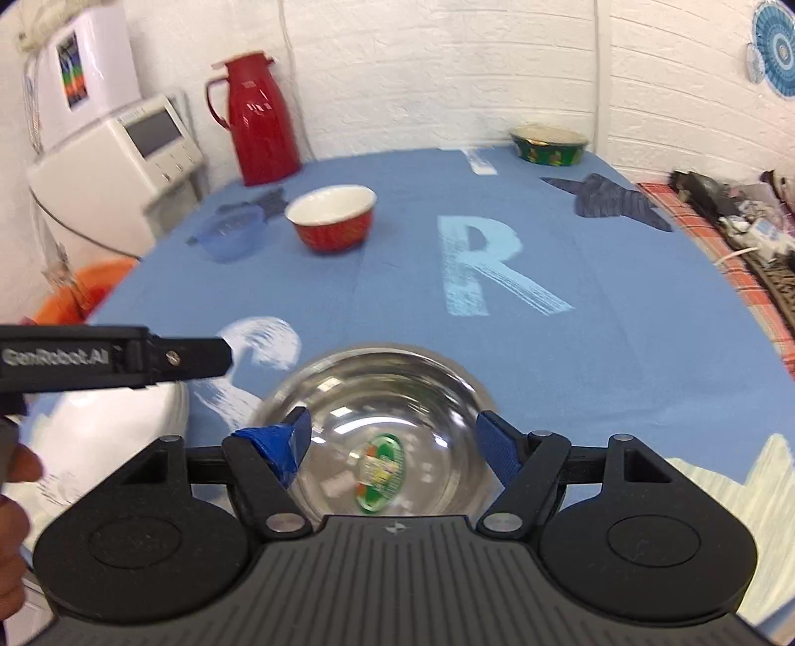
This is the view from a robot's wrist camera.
Query: I need to know which is nearer the camera, the blue plastic bowl seen at x=247, y=229 or the steel bowl seen at x=365, y=393.
Result: the steel bowl
Query: the depth at the red bowl seen at x=329, y=229 in inches?
Result: 15.3 inches
Query: Could a parallel gripper set to 8 inches close around the red bowl seen at x=329, y=229?
Result: yep
